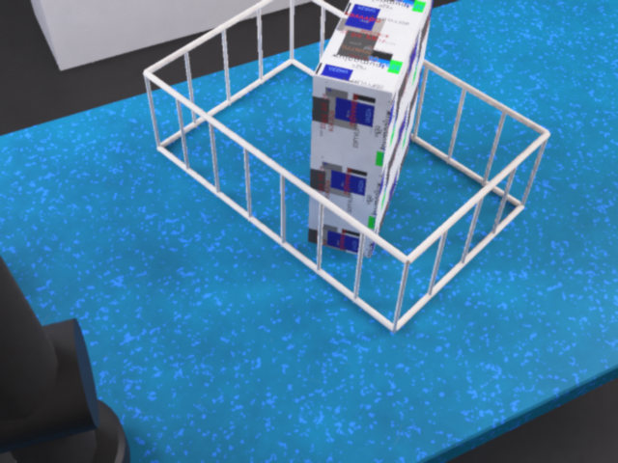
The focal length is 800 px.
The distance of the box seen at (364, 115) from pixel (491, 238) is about 8.6 inches.
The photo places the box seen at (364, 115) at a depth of 24.2 inches.
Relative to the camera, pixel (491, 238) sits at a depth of 29.9 inches.
